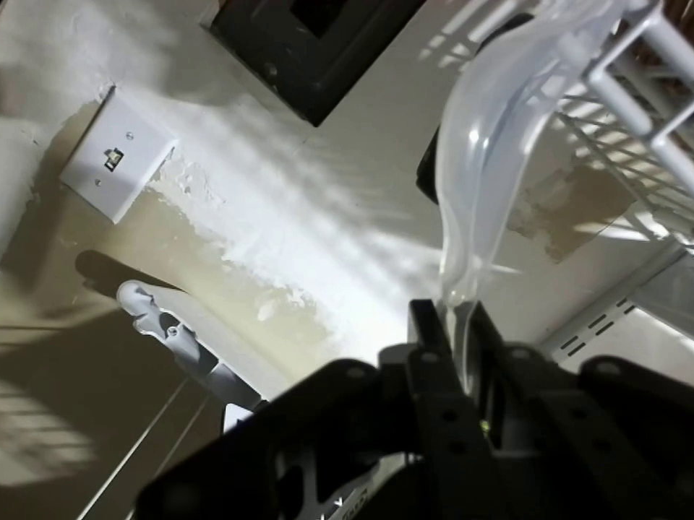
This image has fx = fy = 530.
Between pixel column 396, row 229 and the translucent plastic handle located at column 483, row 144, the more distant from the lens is pixel column 396, row 229.
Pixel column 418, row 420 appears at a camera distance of 9.6 centimetres.
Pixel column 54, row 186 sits 52.1 centimetres from the camera.
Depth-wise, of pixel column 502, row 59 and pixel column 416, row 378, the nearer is pixel column 416, row 378.
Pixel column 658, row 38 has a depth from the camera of 13.8 centimetres.
